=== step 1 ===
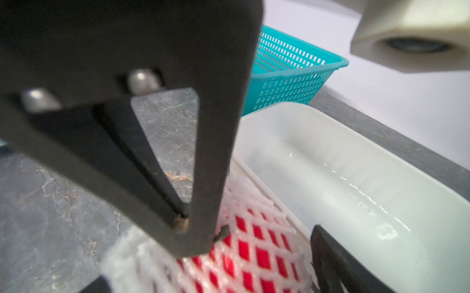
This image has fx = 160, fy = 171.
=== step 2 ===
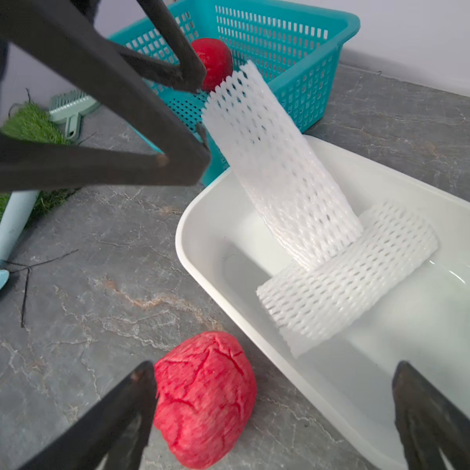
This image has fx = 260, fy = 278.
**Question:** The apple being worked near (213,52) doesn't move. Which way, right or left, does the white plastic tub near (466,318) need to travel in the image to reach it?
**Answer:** left

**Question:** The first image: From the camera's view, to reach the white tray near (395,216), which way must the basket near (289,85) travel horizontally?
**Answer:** right

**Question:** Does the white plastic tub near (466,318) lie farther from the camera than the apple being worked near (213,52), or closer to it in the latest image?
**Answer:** closer

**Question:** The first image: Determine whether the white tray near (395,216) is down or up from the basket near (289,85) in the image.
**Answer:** down

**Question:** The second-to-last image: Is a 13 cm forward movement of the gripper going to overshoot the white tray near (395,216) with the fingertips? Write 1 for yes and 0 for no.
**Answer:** 1

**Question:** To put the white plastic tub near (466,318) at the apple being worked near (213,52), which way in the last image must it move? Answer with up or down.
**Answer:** up

